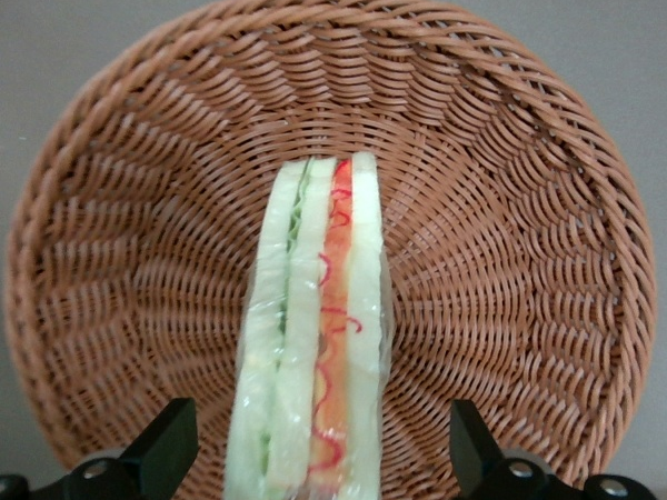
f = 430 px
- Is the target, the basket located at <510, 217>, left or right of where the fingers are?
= right
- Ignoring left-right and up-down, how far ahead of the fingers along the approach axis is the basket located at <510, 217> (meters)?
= 0.072
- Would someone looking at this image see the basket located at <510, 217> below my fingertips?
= no
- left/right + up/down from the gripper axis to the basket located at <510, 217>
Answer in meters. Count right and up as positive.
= (0.092, 0.068)
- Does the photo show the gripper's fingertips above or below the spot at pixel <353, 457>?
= above
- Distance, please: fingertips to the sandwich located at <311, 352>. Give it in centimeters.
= 3.1
